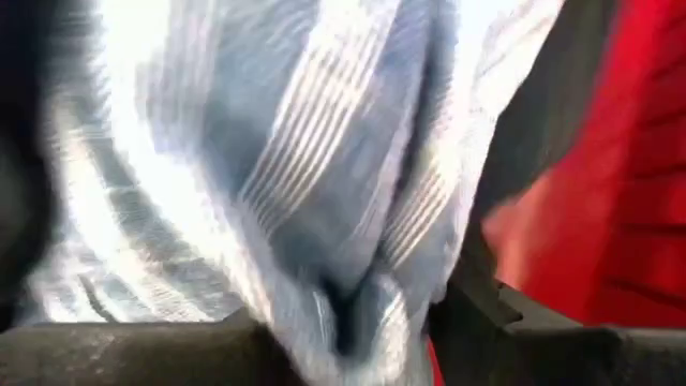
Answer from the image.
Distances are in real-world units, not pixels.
est. distance the spot at (557,352) to the spot at (456,283) = 31 millimetres
Distance (the spot at (447,315), the spot at (460,275)) = 10 millimetres
the spot at (557,352) observed depth = 45 millimetres
shallower of the spot at (460,275) and the spot at (624,337) = the spot at (624,337)
